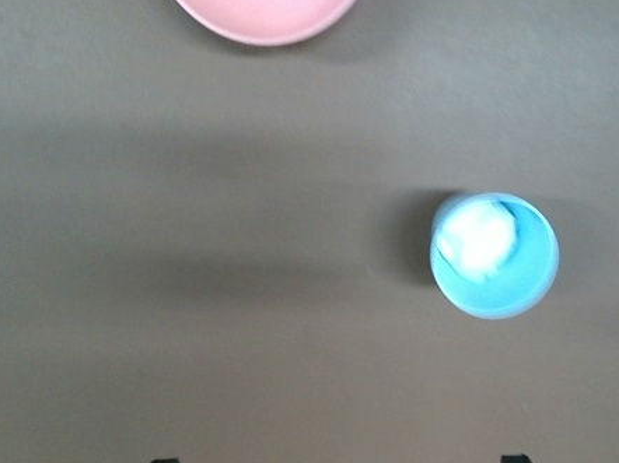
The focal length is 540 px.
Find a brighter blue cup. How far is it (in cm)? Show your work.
Position in the image: (520, 281)
Endpoints: (494, 193), (494, 318)
Size in pixels = 318 − 193 = 125 px
True size ≈ 8.4 cm
Depth = focal length × true size ÷ size in pixels = 540 × 8.4 ÷ 125 = 36.3 cm
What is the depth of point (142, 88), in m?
0.371
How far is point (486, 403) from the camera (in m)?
0.447
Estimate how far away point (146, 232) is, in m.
0.400
